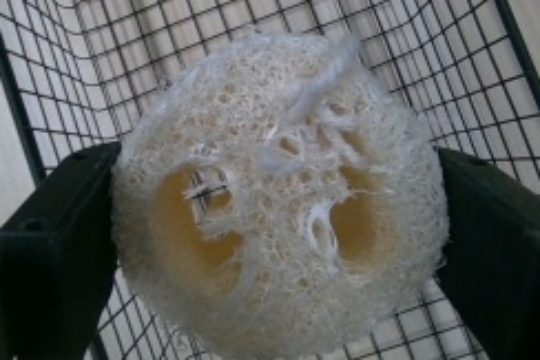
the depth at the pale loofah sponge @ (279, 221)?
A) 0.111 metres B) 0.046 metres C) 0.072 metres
C

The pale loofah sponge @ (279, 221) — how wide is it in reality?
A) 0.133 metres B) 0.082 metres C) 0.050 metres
C

